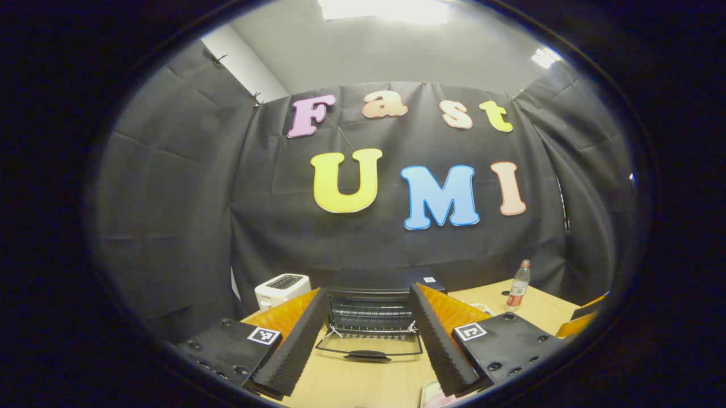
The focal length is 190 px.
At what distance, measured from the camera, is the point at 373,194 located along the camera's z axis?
0.808 m

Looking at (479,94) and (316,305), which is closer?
(316,305)

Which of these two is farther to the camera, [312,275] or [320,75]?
[320,75]

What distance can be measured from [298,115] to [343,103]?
30.5 centimetres

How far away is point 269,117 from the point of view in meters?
1.008

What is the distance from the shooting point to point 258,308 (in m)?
0.784

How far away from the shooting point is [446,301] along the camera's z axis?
104mm

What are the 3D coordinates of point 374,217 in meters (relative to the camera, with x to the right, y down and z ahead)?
(0.049, 0.047, 0.799)

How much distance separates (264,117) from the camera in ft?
3.332

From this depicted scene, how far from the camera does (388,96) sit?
0.922 metres

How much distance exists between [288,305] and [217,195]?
3.226 feet

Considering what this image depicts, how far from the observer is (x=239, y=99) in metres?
0.861

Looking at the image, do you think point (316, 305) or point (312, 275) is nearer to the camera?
point (316, 305)

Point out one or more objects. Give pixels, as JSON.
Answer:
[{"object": "door handle", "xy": [367, 355]}]

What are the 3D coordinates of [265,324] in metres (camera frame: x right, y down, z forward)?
(-0.060, 0.081, 0.077)

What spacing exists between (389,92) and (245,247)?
1373 millimetres

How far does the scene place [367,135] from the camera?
0.882m

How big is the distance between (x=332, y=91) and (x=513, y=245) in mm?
1527
